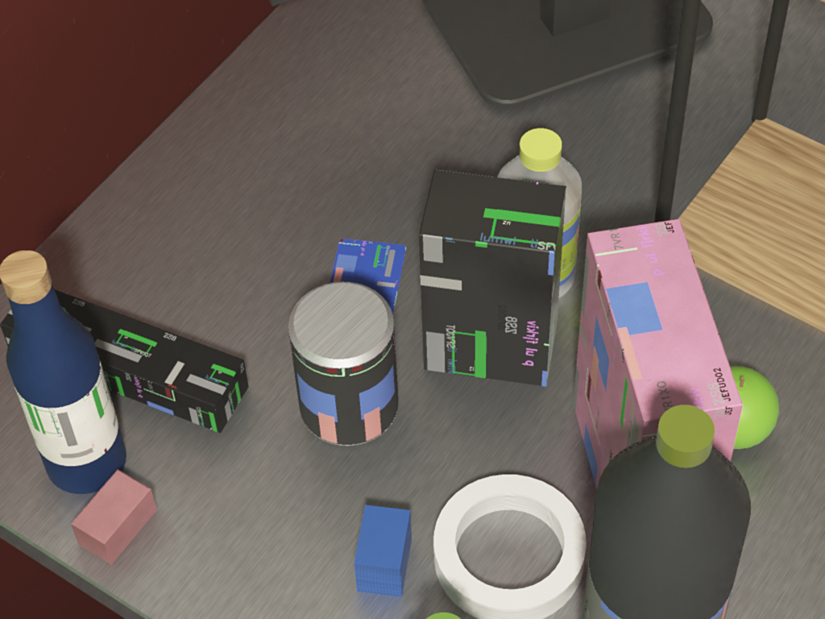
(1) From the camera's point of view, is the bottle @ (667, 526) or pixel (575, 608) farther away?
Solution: The farther one is pixel (575, 608).
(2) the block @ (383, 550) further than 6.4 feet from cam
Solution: no
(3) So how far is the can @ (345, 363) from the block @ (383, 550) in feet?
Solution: I get 0.4 feet.
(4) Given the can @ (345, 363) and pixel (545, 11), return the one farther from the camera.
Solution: It's pixel (545, 11).
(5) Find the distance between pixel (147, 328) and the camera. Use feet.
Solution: Somewhere near 4.4 feet.
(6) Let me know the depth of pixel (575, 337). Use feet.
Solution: 4.5 feet from the camera.
